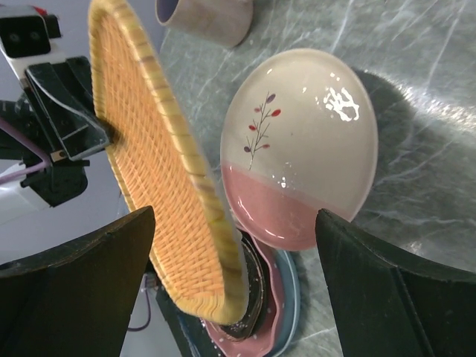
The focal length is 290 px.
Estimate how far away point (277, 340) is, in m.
0.35
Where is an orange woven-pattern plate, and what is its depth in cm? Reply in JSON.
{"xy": [158, 163], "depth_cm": 22.3}
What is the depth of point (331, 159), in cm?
27.1
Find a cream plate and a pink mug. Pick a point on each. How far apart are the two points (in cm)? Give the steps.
Cream plate: pixel (300, 137), depth ≈ 29.9 cm
Pink mug: pixel (220, 21), depth ≈ 40.0 cm
Gap in the image plane ≈ 19.5 cm
Depth gap = 40.0 - 29.9 = 10.1 cm
Straight-line distance = √(gap in the image plane² + depth gap²) = √(19.5² + 10.1²) = 22.0 cm
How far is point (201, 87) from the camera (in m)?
0.54
